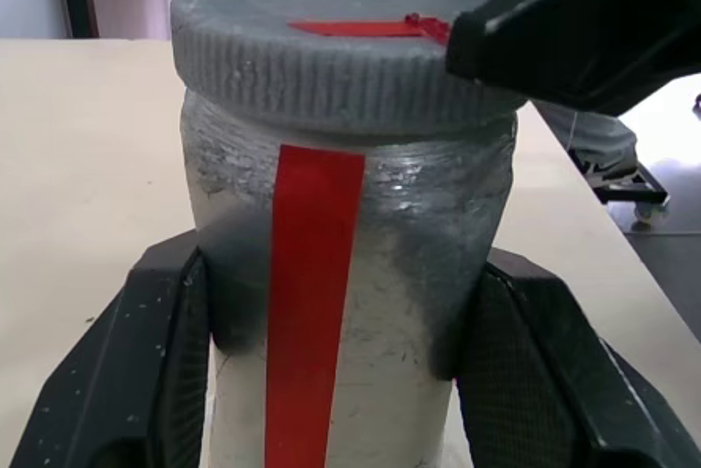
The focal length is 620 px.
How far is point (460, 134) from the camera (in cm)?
6.6
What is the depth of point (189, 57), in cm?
6.9
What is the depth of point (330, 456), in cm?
8.5
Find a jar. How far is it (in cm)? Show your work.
Position in the image: (342, 353)
Opposite edges: (209, 277), (490, 252)
Span in the image = √((490 − 209)² + (277 − 252)²) = 282 px
Physical span ≈ 3.6 cm
Depth = focal length × physical span / span in the image = 620 × 3.6 / 282 = 7.9 cm
